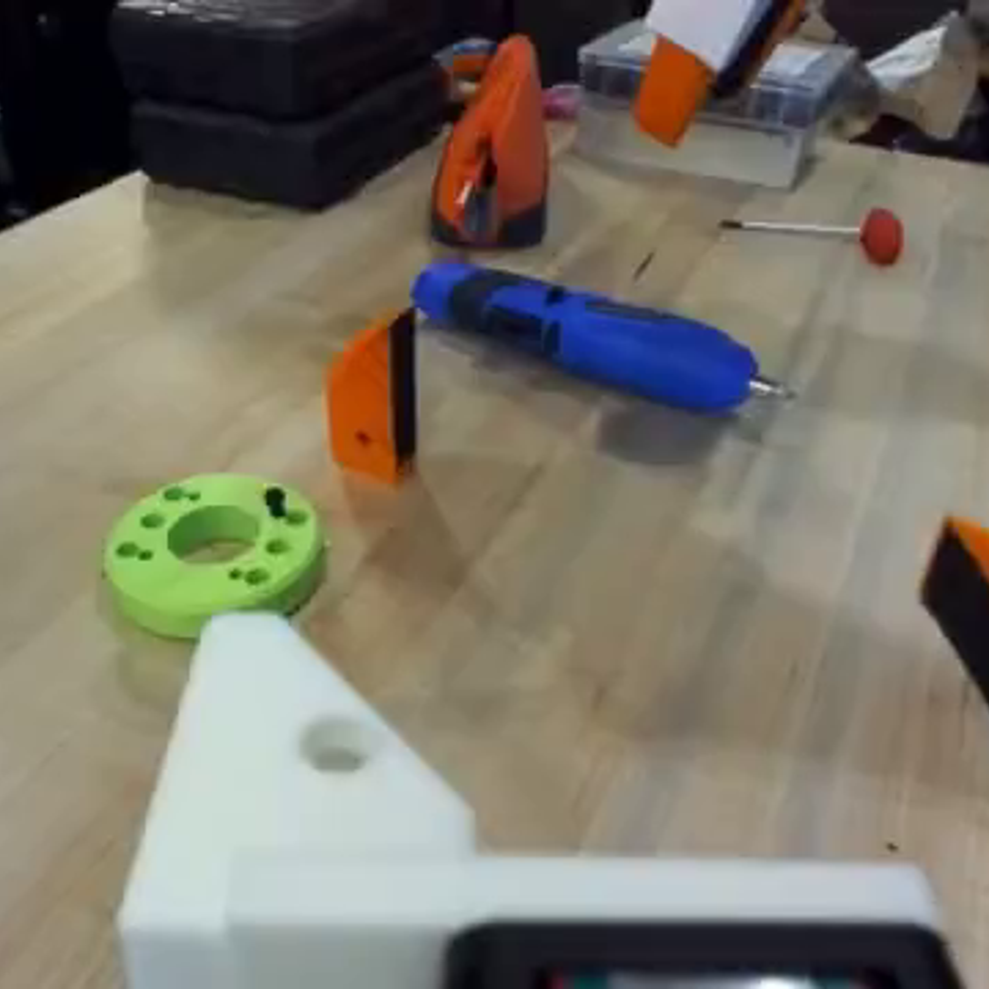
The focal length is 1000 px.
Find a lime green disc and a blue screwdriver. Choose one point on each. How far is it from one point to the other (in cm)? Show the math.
Lime green disc: pixel (215, 545), depth ~ 43.8 cm
Blue screwdriver: pixel (649, 353), depth ~ 51.6 cm
Offset across the image ~ 22.6 cm
Depth offset = 51.6 - 43.8 = 7.8 cm
Straight-line distance = sqrt(offset across the image**2 + depth offset**2) = sqrt(22.6**2 + 7.8**2) = 23.9 cm
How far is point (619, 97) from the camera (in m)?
0.814
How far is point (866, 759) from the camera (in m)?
0.356
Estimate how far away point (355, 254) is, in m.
0.690
